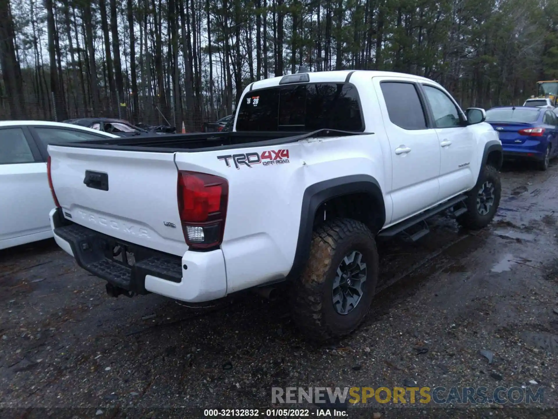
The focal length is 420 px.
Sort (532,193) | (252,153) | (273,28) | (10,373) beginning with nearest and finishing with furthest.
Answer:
(252,153), (10,373), (532,193), (273,28)

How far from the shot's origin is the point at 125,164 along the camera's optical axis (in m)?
2.63

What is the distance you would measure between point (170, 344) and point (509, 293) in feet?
10.2

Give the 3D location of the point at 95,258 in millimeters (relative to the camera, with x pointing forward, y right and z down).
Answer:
(3104, -1354, 361)

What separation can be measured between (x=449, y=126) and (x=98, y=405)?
14.0ft

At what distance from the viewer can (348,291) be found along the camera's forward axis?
10.7ft

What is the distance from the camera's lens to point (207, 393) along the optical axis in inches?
107

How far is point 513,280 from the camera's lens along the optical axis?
4254 millimetres

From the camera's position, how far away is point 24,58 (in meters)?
42.5

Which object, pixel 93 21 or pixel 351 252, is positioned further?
pixel 93 21

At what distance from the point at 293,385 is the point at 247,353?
0.49m

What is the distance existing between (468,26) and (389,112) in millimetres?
34622

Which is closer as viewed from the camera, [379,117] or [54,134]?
[379,117]

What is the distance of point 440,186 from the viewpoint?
4.47 m

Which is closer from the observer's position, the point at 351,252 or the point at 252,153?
the point at 252,153

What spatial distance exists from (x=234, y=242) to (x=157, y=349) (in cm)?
133

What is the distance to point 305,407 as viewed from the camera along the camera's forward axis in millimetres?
2605

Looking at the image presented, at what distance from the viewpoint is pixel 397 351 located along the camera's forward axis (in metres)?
3.11

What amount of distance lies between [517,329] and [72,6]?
94.3ft

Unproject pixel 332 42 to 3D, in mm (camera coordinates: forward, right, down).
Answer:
(30109, 3839, -11976)

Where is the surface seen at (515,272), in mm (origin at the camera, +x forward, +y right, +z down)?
(4430, 2494, 666)

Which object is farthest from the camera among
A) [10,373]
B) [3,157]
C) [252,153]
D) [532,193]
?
[532,193]

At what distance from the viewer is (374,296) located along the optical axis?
398cm
